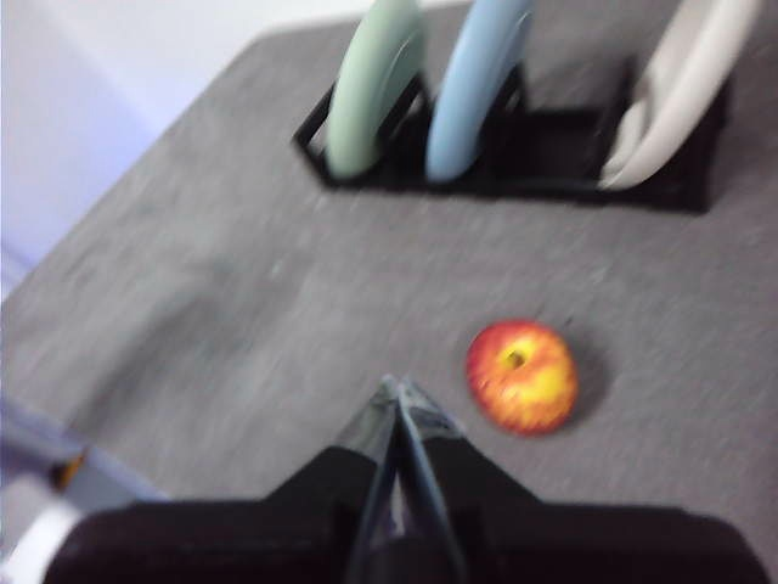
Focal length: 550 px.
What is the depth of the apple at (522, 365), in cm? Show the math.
Real span: about 7.2 cm
Edges: (522, 320), (522, 433)
Apparent span = 433 - 320 = 113 px
Depth = focal length * real span / apparent span = 550 * 7.2 / 113 = 35.0 cm
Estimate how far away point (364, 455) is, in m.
0.094
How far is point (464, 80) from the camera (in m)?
0.399
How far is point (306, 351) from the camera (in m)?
0.504
